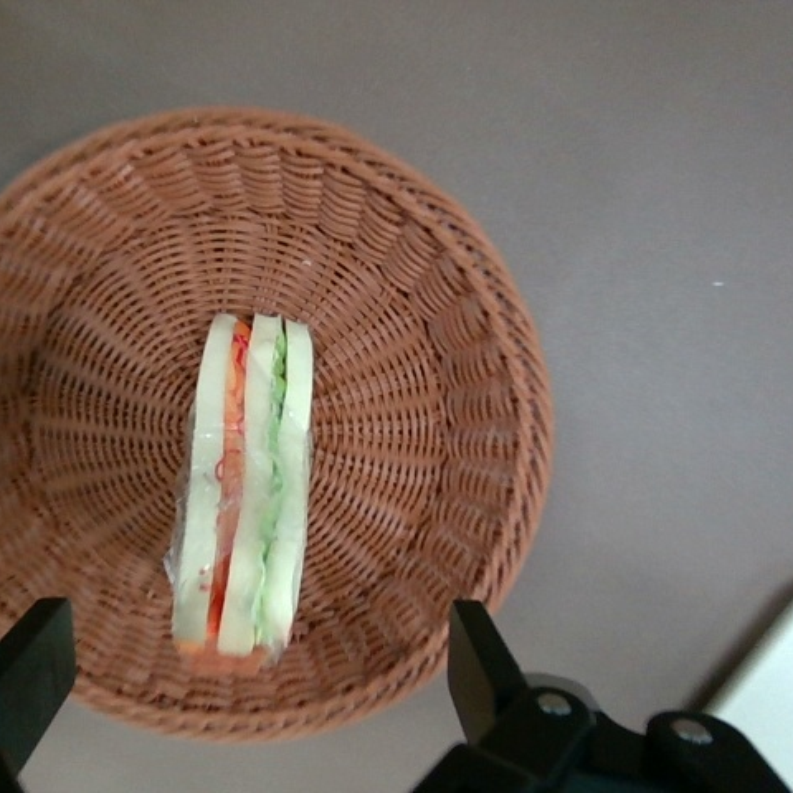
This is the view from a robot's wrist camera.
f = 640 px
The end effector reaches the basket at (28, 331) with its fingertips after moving 12.8 cm to the left, 6.3 cm up and 16.6 cm forward.
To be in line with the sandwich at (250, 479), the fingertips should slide 1.2 cm to the left.
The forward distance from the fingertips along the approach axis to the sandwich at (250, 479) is 9.4 cm.
